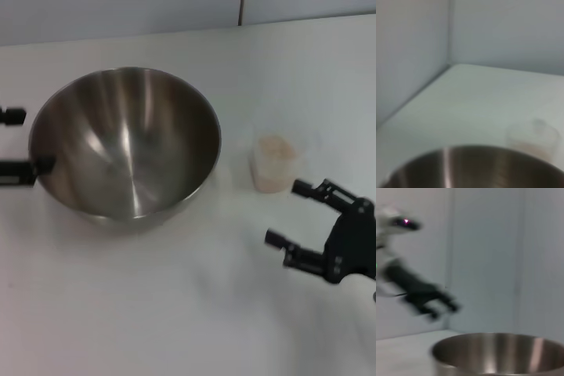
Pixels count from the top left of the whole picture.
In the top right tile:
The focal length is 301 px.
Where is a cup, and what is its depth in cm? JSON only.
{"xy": [533, 139], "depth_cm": 52.7}
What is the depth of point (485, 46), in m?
0.821
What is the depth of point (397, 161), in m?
0.496
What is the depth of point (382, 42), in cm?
55.4
